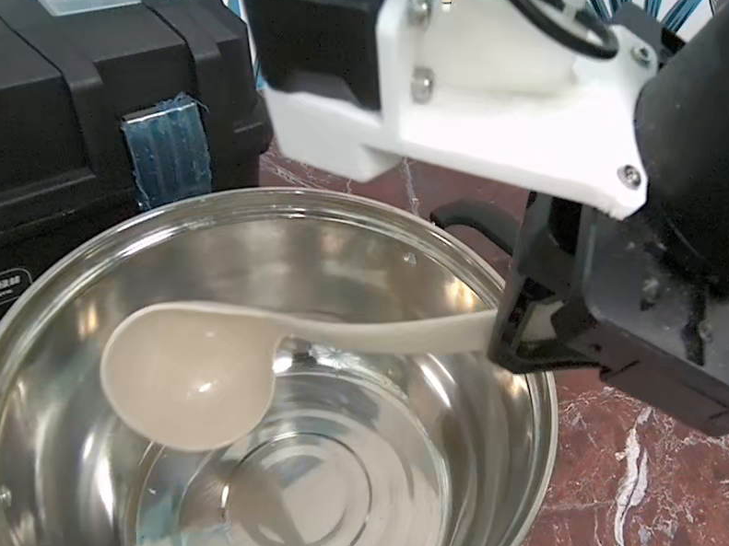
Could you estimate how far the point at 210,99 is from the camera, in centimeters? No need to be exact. About 42 cm.
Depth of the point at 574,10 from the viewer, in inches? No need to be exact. 5 in, roughly.
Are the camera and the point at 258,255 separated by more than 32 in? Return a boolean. false
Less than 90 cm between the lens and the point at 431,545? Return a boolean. true
